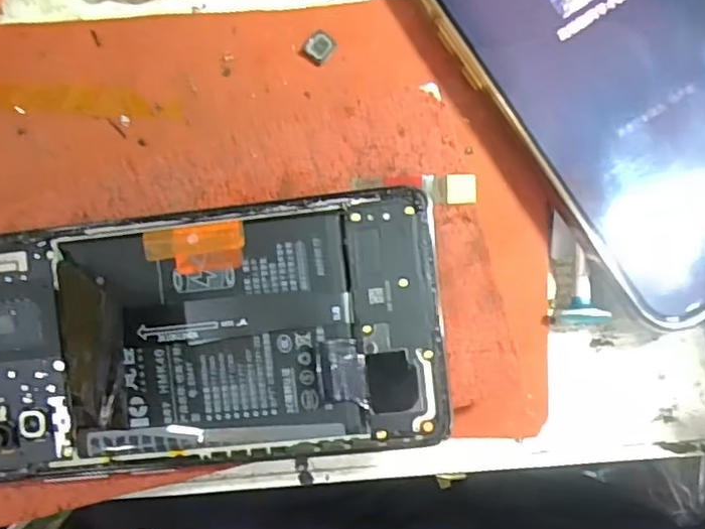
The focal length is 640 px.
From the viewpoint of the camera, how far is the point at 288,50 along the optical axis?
0.23 metres

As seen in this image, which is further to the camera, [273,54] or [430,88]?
[273,54]

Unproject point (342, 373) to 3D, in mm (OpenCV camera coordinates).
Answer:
(-3, 31, 182)

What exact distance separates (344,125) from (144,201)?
2.56 inches

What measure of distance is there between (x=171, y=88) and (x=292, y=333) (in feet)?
0.34

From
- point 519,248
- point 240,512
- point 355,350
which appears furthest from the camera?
point 240,512

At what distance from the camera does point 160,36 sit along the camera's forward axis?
0.24 meters

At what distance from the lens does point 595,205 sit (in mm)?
201

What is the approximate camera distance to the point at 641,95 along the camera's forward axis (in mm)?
205

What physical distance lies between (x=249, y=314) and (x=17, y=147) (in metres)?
0.11

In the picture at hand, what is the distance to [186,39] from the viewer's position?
0.23 m

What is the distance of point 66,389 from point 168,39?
0.12 meters

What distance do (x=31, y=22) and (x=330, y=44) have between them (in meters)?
0.11

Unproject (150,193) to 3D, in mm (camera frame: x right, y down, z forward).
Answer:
(-61, -21, 200)

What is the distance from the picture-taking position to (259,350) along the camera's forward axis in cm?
18.6

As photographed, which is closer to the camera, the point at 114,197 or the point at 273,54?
the point at 114,197

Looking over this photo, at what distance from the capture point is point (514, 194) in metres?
0.22

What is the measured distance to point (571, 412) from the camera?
0.707ft

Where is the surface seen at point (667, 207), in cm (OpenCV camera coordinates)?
(9.7, -1.7, 19.9)

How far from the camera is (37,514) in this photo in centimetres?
19.7

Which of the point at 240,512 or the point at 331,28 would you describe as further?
the point at 240,512

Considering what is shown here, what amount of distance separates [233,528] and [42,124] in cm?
27.0

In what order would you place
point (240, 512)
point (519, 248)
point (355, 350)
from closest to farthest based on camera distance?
1. point (355, 350)
2. point (519, 248)
3. point (240, 512)
